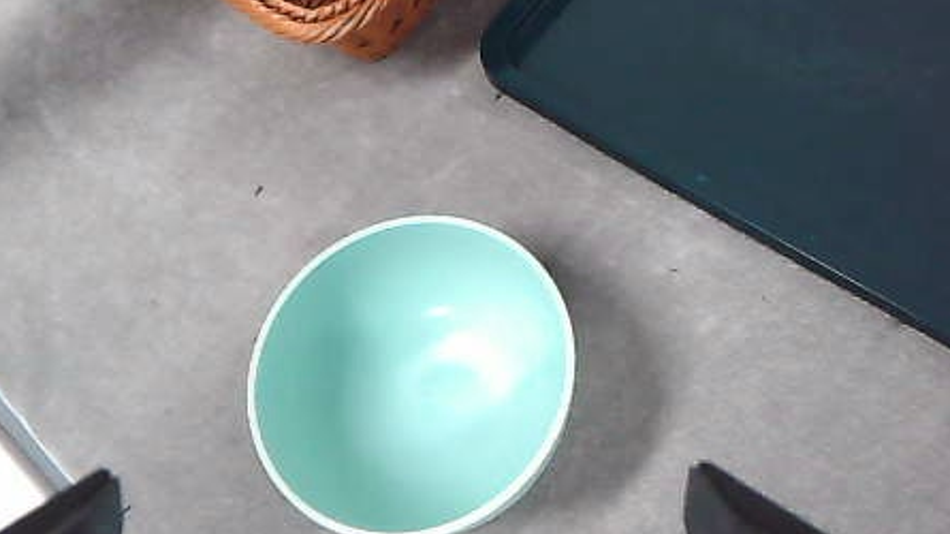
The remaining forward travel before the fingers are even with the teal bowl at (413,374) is 25.0 cm.
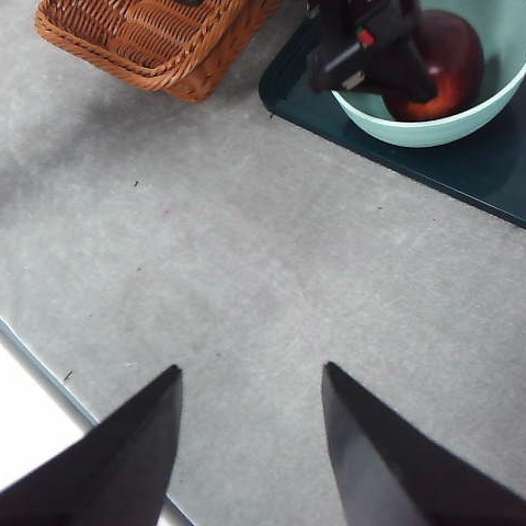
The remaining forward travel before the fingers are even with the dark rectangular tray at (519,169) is 19.5 cm.
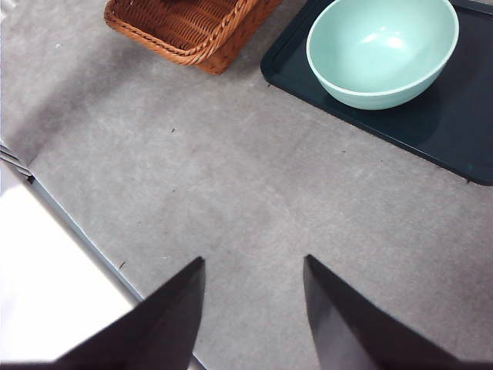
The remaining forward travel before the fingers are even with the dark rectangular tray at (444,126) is 19.6 cm.
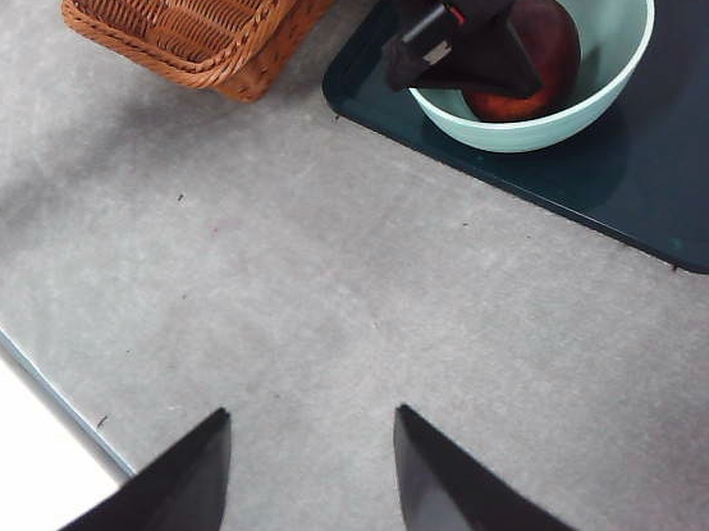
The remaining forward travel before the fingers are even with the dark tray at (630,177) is 19.5 cm.
